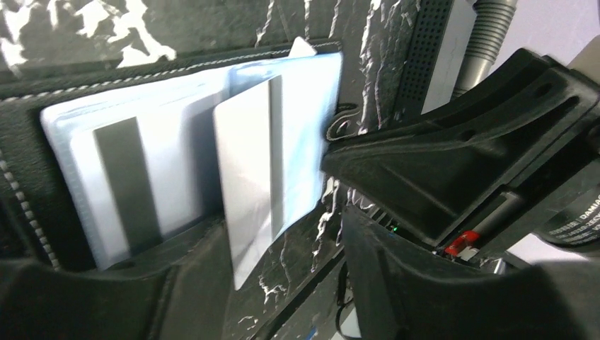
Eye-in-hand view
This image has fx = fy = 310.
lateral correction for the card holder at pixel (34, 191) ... left
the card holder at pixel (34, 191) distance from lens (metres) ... 0.08
